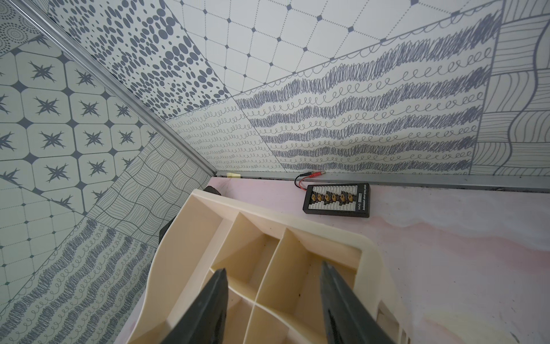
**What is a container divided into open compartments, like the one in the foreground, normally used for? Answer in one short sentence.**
It is normally used for sorting and storing small items.

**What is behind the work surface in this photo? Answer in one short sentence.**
Behind it are panels covered in a mix of printed patterns.

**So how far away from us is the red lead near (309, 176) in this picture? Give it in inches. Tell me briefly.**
It's about 21.5 in away.

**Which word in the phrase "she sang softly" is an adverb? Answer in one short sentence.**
The adverb is "softly".

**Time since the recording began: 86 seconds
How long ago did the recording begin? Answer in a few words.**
86 seconds ago.

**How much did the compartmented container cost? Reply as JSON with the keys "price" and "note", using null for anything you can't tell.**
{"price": null, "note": "The price can't be told from the photo."}

